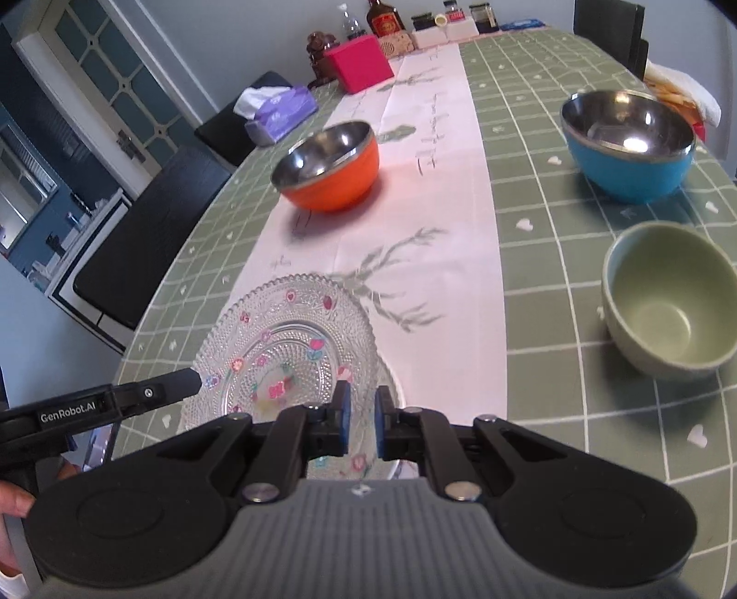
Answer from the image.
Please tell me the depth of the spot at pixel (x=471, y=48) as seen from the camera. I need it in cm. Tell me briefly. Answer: From where the picture was taken, the spot at pixel (x=471, y=48) is about 63.8 centimeters away.
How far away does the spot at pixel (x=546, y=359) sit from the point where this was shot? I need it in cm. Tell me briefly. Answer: The spot at pixel (x=546, y=359) sits 19.2 centimeters from the camera.
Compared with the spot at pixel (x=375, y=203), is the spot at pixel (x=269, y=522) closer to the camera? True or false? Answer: True
